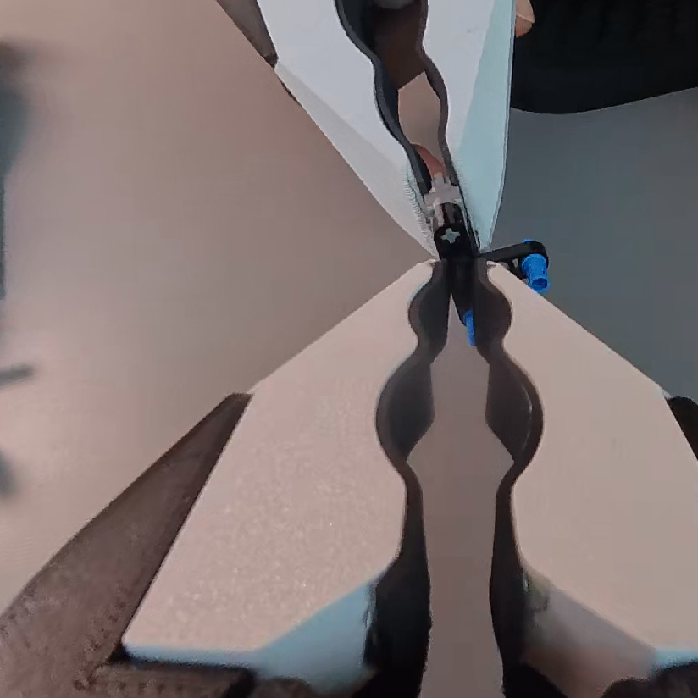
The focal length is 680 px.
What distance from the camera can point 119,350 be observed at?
22.7 cm

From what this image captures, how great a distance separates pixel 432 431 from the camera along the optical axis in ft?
0.653

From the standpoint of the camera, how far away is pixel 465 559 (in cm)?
17.4

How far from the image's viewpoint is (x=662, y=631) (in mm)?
62
